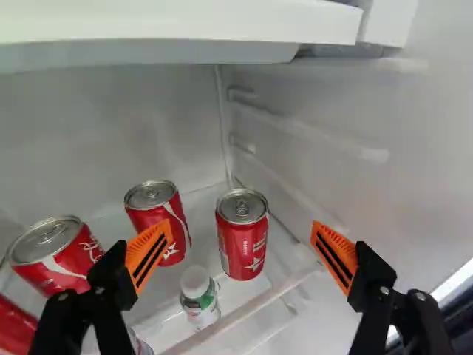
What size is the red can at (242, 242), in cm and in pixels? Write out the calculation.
Actual size ≈ 10.9 cm
Edge pixels: (242, 188), (242, 279)
Apparent size = 279 − 188 = 91 px
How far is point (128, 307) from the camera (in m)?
0.11
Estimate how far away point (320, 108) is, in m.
0.17
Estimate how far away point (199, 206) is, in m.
0.40
